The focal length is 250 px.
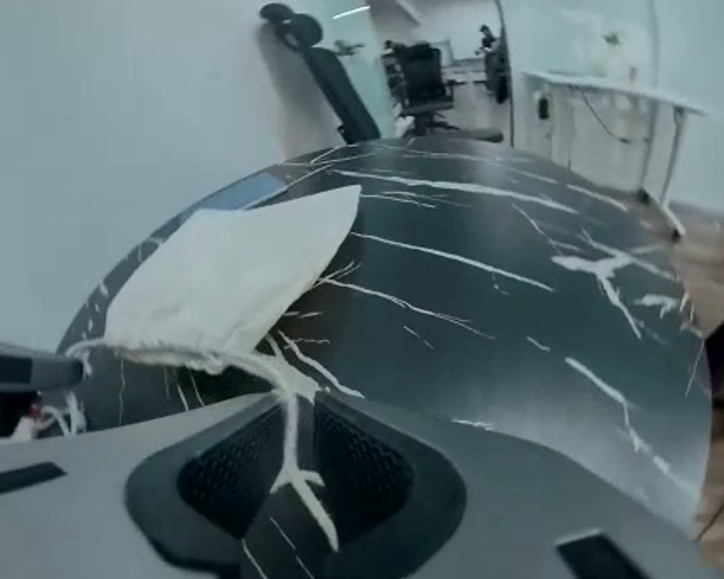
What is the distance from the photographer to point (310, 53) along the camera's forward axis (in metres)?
0.570

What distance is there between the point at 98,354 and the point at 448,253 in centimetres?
39.3

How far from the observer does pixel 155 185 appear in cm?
40.1

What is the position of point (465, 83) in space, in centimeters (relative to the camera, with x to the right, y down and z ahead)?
(154.0, -265.2, 279.6)

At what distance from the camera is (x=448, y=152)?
418 mm

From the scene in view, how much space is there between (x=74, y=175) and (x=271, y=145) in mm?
611

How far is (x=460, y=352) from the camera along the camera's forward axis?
0.167 m

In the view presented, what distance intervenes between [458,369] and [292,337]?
120 mm

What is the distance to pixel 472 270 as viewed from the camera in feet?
0.711

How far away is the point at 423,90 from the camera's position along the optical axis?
2.704 meters

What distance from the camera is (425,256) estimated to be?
237 mm

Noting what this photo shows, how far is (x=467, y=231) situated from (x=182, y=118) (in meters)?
0.647

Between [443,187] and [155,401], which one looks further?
[443,187]

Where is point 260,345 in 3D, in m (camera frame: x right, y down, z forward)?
(-0.078, 0.046, 0.186)

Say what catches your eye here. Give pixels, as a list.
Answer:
- bag [239, 271]

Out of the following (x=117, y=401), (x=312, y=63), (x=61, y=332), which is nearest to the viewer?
(x=117, y=401)

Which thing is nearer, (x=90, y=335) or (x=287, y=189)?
(x=90, y=335)

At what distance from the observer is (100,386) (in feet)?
0.515
